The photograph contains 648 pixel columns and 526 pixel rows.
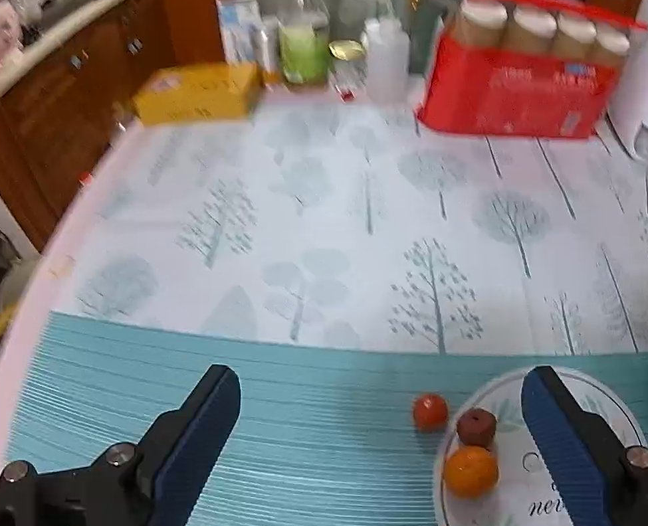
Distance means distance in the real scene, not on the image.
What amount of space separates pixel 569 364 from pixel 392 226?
0.732 feet

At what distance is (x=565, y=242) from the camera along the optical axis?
395 millimetres

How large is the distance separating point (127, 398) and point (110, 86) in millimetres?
1557

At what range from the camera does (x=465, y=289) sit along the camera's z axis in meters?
0.366

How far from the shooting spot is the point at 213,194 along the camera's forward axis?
1.509ft

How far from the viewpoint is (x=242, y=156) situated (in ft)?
1.643

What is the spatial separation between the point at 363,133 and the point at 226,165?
182mm

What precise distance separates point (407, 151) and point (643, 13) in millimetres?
438

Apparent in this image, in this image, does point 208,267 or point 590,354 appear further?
point 208,267

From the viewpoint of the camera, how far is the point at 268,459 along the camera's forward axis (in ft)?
0.926

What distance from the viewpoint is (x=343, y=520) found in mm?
251

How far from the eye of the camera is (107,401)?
0.311 m

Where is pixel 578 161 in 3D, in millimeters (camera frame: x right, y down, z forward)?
(355, -147, 484)

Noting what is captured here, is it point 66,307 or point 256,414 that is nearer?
point 256,414

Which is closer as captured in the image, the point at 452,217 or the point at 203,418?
the point at 203,418

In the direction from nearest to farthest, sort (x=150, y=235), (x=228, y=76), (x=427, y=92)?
(x=150, y=235)
(x=427, y=92)
(x=228, y=76)

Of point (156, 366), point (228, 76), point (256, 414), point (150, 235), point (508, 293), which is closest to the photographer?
point (256, 414)

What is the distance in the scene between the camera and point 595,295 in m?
0.350

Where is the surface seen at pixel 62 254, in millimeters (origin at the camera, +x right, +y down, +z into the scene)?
(-314, -10, 417)

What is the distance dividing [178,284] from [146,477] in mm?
332

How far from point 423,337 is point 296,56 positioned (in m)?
0.438

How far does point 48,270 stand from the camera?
0.405 m

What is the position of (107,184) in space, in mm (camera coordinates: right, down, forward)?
(-295, -104, 490)
